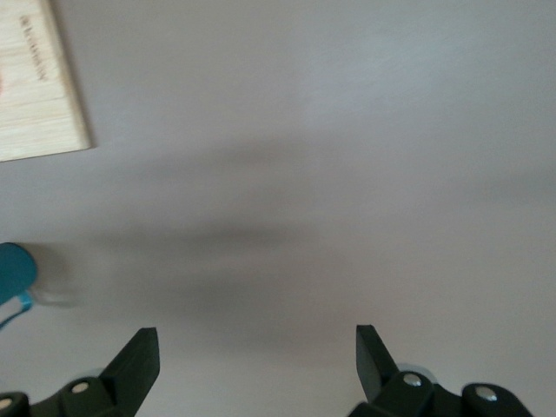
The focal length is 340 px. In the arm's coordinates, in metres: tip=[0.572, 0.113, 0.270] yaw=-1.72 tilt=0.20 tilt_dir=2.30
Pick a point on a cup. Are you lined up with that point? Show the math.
Cup: at (13, 270)
Going straight down, the gripper lands at: (296, 200)
Offset right in the picture: about -0.374 m
Offset up in the picture: about -0.091 m
Picture right, in the arm's axes = (cos(yaw), sin(yaw)) = (cos(-1.72), sin(-1.72)) = (-0.149, -0.989)
Picture up, in the arm's axes = (-sin(yaw), cos(yaw)) = (0.989, -0.149)
Move = offset right * picture right + offset up * picture up = -0.374 * (-0.149, -0.989) + (-0.091) * (0.989, -0.149) = (-0.034, 0.383) m
Goal = tip + move = (0.572, 0.113) + (-0.034, 0.383) = (0.538, 0.496) m
Length of the move = sqrt((-0.034)^2 + 0.383^2) = 0.385 m
Lined up (within 0.02 m)? 0.385 >= 0.02, so no
